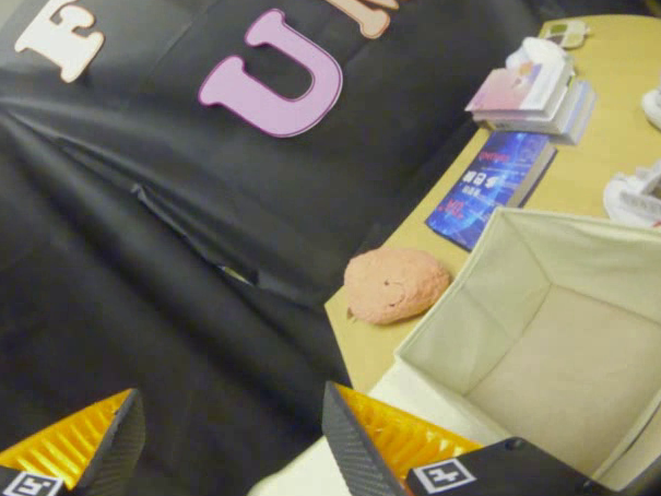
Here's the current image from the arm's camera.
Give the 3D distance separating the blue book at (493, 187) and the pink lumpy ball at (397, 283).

~0.27 metres

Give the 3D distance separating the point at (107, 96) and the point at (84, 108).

~0.08 metres

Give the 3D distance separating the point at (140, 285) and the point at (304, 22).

~0.83 metres

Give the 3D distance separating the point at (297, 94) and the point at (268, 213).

~0.35 metres

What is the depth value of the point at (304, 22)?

Approximately 0.73 metres.

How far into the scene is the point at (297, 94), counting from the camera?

Somewhere near 0.80 metres.

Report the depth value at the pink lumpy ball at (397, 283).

0.59 metres or so.

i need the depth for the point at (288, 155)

I'd estimate 0.86 metres.

